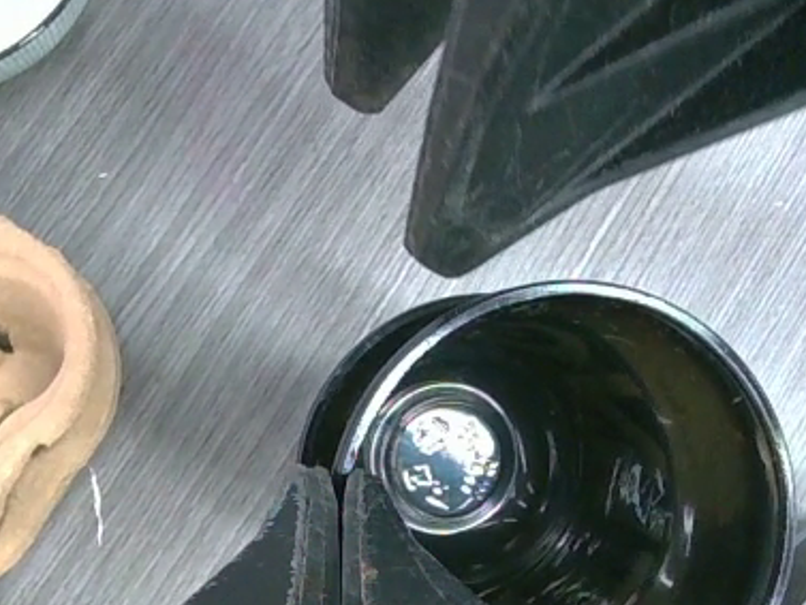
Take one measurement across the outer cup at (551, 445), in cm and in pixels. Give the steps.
Physical size ~ 9.8 cm
Edges: (302, 441), (783, 449)
Size in the image = sqrt((783 - 302)**2 + (449 - 441)**2) = 481 px
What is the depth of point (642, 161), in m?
0.126
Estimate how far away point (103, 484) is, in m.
0.283
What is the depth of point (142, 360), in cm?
28.6
